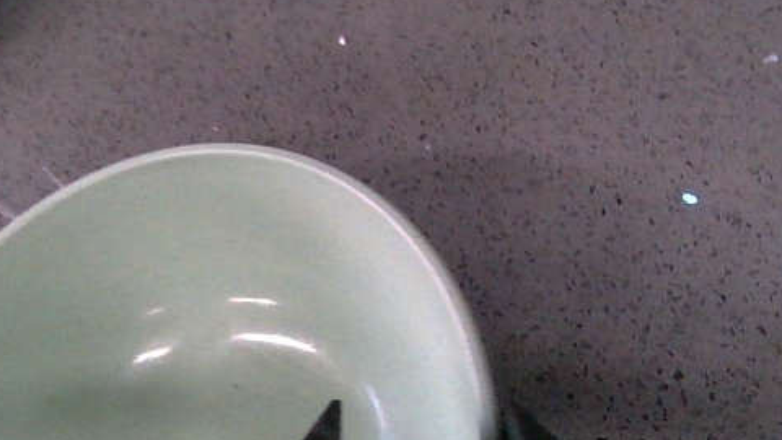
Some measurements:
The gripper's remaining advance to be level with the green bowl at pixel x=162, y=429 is 0.05 meters.
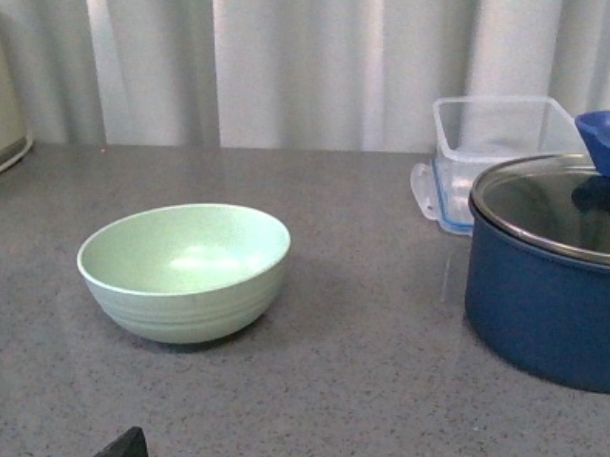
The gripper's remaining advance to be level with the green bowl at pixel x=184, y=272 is 0.33 meters.
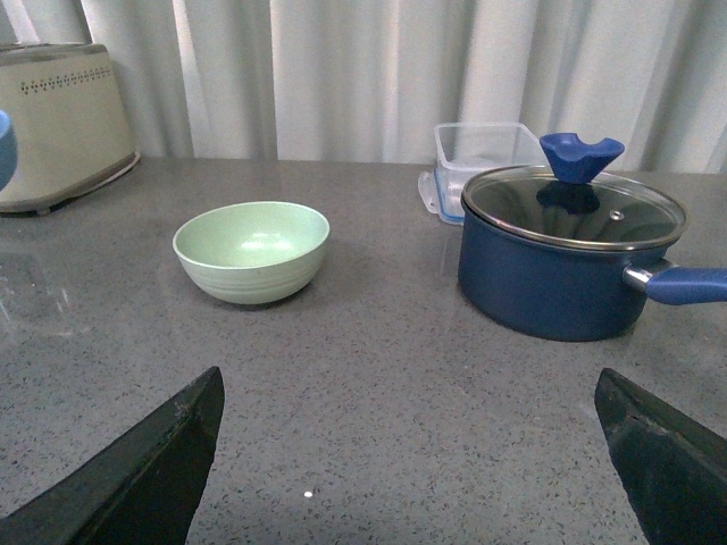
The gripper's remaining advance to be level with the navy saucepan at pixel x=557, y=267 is 0.20 meters.
